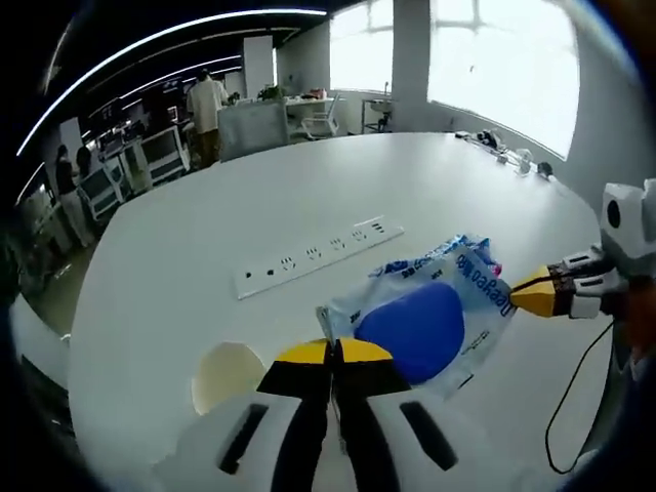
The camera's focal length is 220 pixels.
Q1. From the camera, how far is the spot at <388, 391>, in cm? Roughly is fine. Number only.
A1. 6

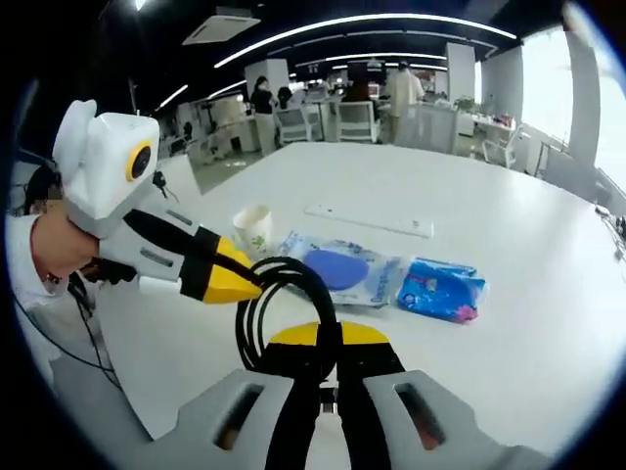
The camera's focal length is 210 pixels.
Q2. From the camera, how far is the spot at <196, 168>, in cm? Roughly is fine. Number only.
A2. 381

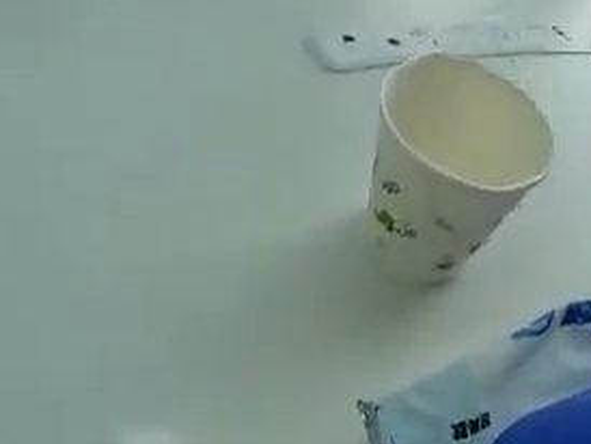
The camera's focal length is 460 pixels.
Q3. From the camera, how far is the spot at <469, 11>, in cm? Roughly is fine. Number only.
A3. 38

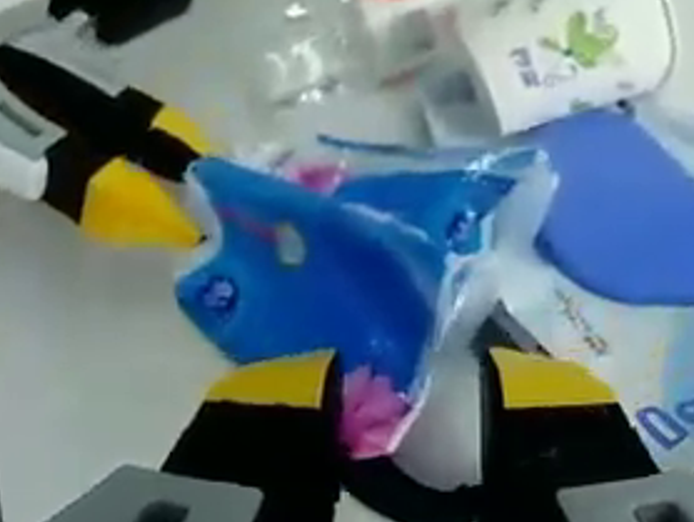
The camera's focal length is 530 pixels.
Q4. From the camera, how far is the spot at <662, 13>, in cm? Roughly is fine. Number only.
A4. 16

